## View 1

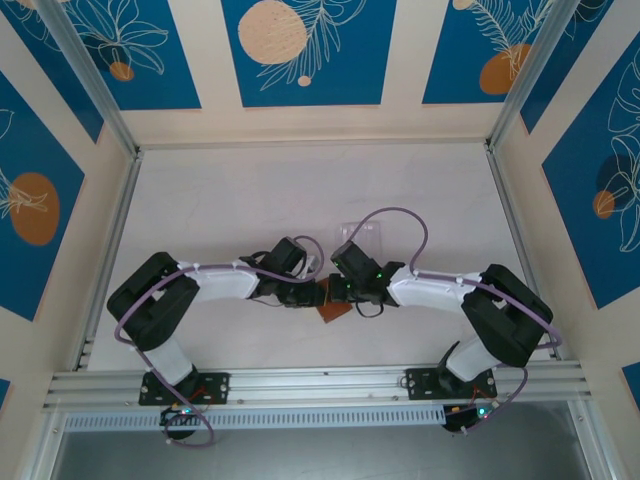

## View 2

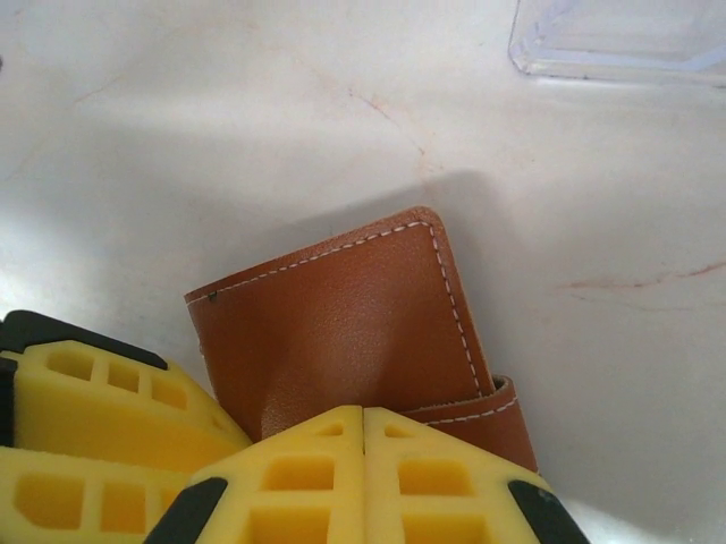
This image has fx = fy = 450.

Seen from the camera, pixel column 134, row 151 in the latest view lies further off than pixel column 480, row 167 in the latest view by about 4.3 cm.
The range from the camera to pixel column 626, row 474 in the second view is 9.3 cm.
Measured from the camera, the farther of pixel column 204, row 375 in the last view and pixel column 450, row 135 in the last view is pixel column 204, row 375 in the last view.
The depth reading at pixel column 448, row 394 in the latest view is 9.2 cm.
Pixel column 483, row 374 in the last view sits 8.9 cm from the camera.
